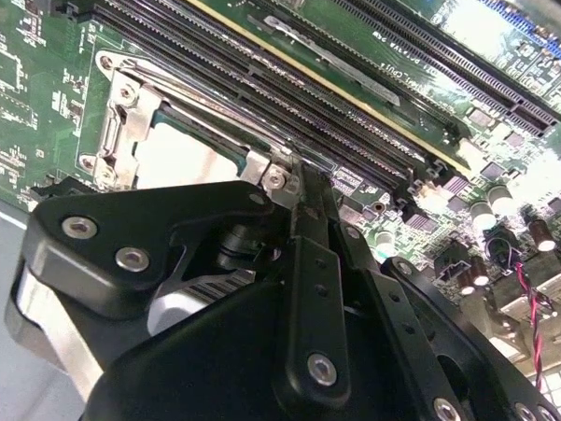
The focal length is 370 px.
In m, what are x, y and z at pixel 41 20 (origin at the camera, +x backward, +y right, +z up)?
(-0.145, -0.095, 0.075)

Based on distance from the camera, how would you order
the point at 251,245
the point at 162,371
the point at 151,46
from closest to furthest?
the point at 162,371, the point at 251,245, the point at 151,46

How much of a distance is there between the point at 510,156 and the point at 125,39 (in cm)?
15.3

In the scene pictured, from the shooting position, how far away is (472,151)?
116 millimetres

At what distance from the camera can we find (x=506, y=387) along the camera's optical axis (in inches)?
3.24

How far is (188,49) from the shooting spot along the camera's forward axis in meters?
0.136

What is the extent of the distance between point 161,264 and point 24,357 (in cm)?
15.5

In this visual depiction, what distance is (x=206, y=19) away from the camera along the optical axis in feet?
0.419

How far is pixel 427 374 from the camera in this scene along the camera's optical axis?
0.071m

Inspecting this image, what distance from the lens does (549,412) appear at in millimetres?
81

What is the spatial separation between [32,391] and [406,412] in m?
0.178

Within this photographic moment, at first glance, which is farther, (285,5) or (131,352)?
(285,5)

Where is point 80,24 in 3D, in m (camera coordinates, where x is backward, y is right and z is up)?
(-0.142, -0.078, 0.072)

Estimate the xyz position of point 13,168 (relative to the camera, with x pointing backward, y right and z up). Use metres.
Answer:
(-0.200, -0.145, 0.023)

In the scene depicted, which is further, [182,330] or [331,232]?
[331,232]

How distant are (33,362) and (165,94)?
142mm

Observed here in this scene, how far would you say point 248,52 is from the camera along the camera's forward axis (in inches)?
5.22

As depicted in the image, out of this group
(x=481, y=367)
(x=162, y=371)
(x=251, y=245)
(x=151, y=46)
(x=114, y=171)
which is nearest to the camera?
(x=162, y=371)

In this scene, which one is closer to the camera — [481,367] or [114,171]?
[481,367]

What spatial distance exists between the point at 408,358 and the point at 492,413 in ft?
0.086

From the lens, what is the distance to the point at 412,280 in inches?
4.42

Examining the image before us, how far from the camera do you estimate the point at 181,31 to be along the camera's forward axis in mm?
133
